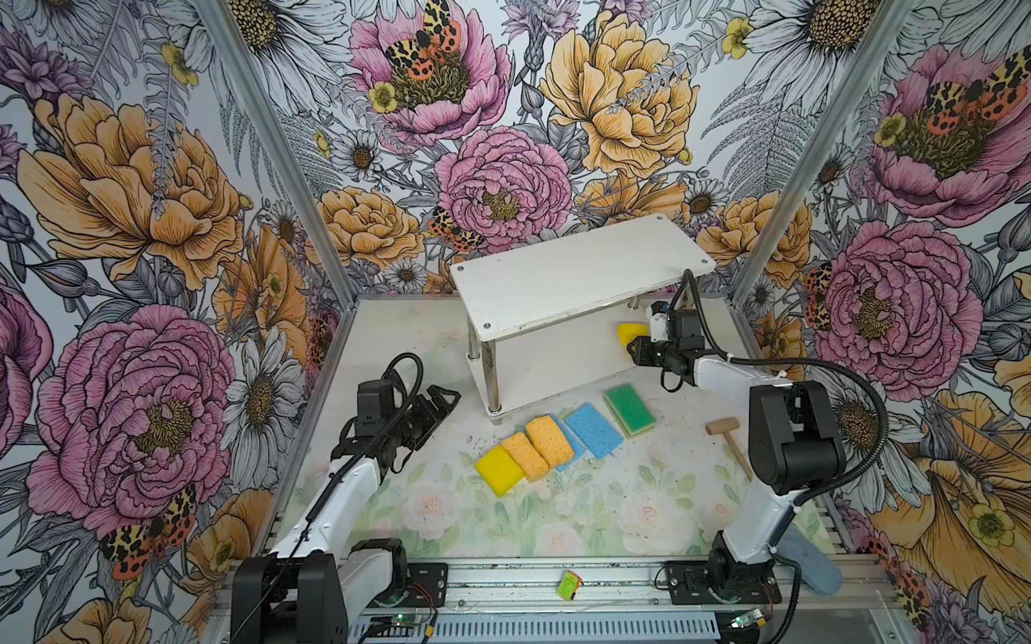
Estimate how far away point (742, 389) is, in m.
0.600
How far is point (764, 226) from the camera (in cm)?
110.9
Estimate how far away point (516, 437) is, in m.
0.918
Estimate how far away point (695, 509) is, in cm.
84.6
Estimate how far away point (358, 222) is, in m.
1.092
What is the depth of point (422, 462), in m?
0.910
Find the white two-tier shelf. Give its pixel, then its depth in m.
(545, 321), 0.726 m
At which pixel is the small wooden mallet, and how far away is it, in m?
(718, 426), 0.953 m
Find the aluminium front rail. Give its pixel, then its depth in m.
(835, 580), 0.743 m
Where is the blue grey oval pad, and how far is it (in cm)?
(819, 570), 74.6 cm
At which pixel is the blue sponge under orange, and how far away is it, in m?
(576, 444), 0.922 m
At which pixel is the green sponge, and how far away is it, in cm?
(636, 419), 93.6 cm
